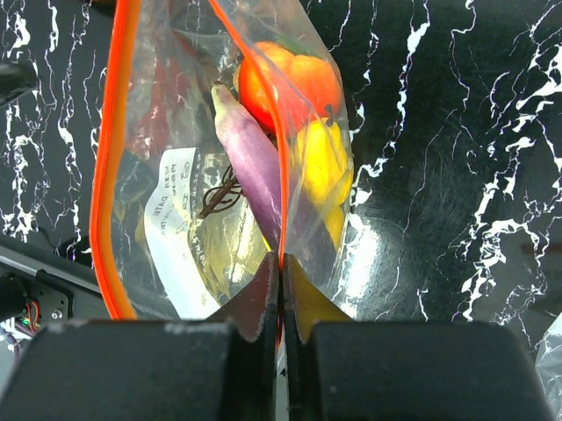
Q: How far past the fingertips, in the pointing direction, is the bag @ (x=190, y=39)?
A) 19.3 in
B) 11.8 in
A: B) 11.8 in
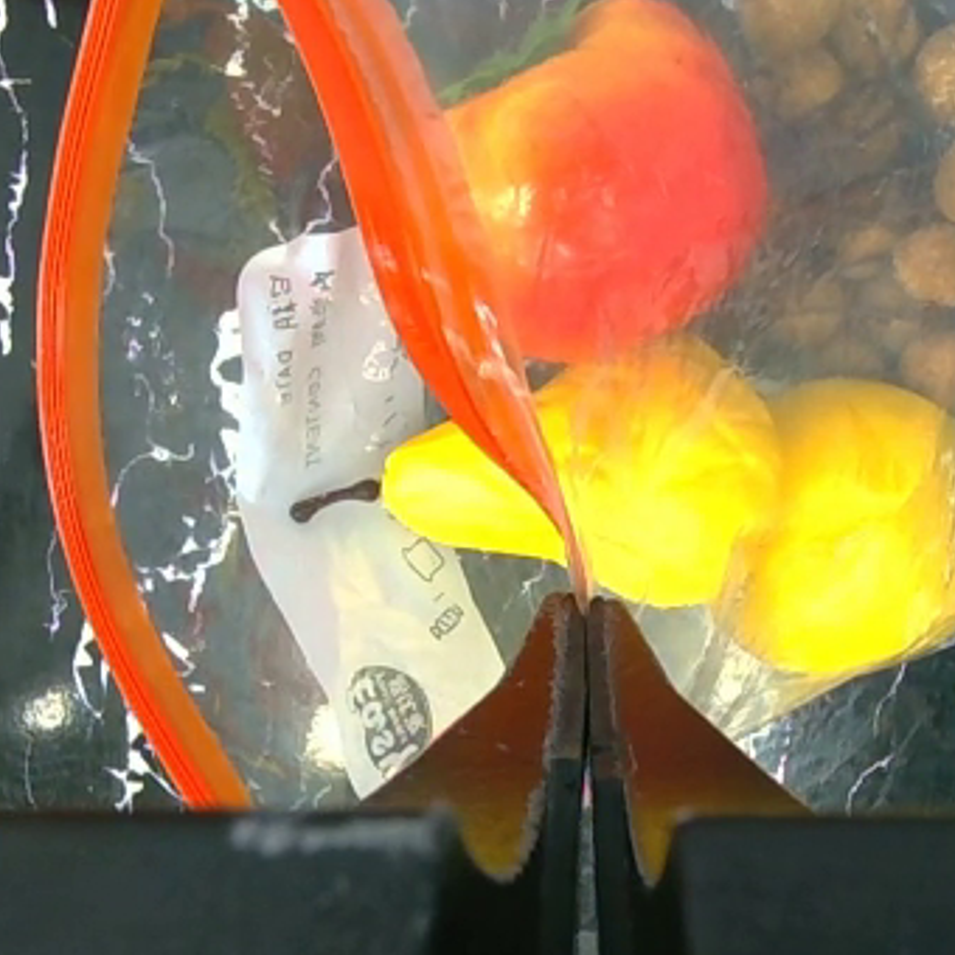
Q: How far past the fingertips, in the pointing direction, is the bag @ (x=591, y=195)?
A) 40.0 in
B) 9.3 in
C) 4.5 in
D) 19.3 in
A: C) 4.5 in
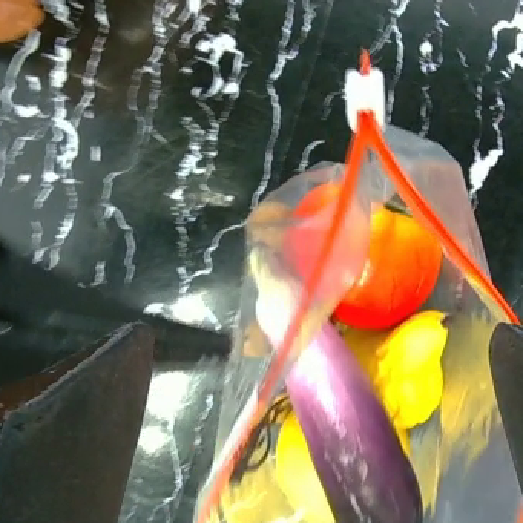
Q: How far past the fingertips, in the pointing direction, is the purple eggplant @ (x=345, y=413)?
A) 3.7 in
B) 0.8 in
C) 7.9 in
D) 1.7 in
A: B) 0.8 in
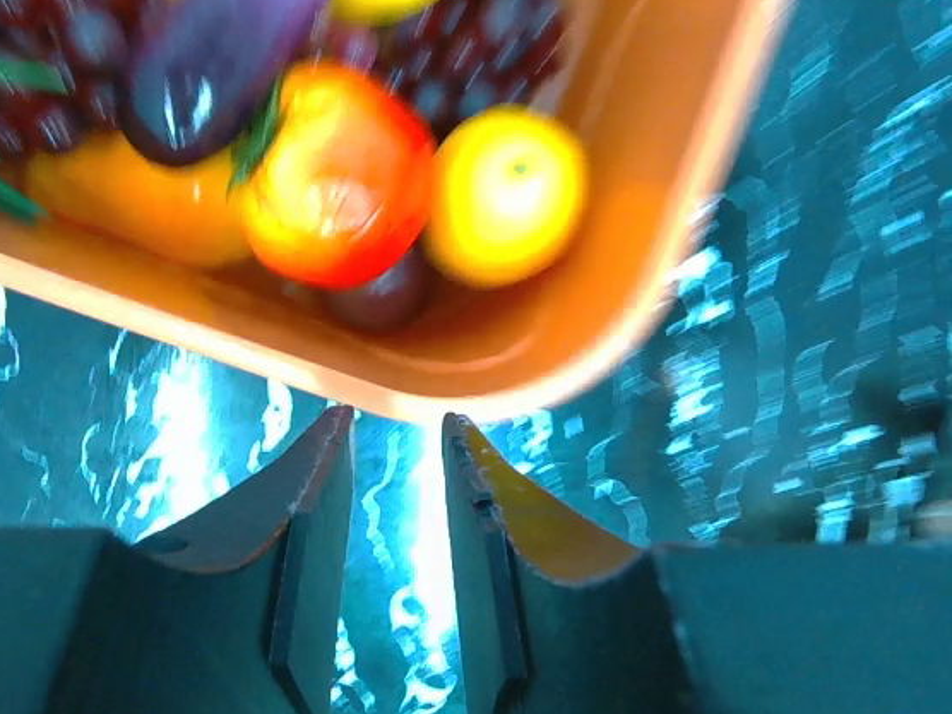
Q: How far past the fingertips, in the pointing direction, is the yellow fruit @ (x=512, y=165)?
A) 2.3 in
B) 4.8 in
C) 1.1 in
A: B) 4.8 in
